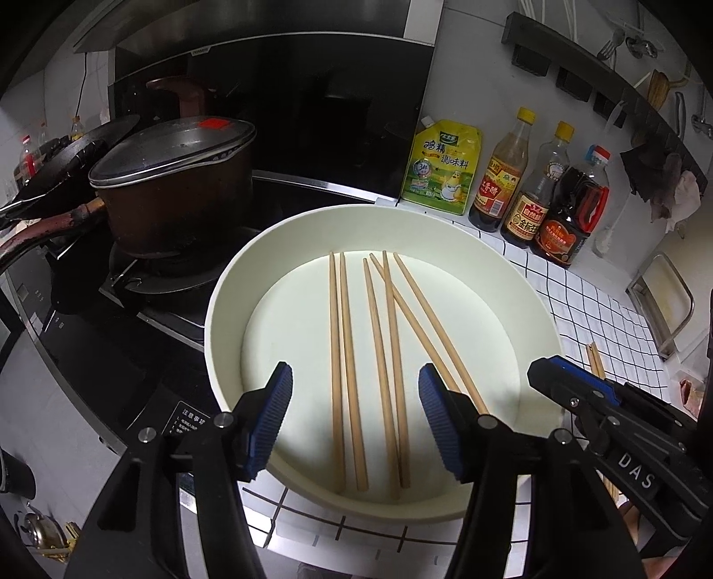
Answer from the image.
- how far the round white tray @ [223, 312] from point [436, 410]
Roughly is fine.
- 6 inches
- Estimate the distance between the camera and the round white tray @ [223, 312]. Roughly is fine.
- 7 inches
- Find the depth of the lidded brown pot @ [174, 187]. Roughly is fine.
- 7 inches
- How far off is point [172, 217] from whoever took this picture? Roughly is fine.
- 8 inches
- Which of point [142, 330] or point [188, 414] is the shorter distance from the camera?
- point [188, 414]
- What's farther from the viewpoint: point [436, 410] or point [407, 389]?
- point [407, 389]
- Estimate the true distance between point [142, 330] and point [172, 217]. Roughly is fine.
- 5 inches
